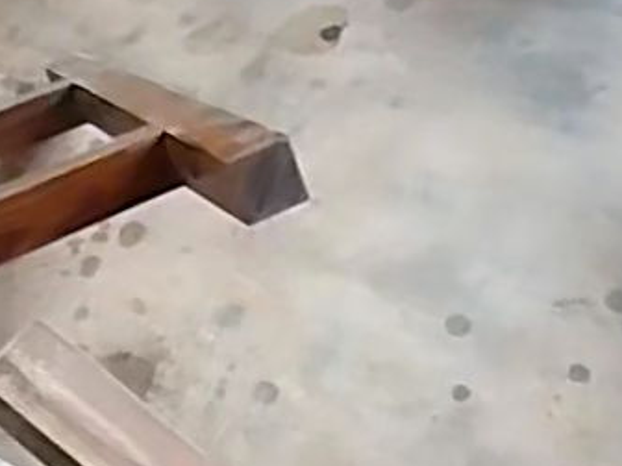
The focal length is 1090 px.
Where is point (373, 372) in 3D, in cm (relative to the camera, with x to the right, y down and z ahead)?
(4.7, 10.4, 85.2)

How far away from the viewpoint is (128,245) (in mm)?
944

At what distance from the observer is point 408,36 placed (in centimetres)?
109.3

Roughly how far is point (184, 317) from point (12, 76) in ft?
1.217

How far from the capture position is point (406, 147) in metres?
0.995

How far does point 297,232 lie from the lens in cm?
93.4

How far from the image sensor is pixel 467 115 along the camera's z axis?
3.372ft

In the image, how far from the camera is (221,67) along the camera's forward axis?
3.537 feet

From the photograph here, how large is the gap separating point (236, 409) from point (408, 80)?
1.261 feet

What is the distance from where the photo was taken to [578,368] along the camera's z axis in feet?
2.773

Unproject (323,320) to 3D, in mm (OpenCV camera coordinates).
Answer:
(9, 67, 878)

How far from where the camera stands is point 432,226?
3.069 ft

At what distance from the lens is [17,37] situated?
3.688 feet

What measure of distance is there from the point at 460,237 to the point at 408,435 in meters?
0.187

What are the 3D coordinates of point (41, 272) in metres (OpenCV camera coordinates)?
(-0.226, 0.031, 0.923)
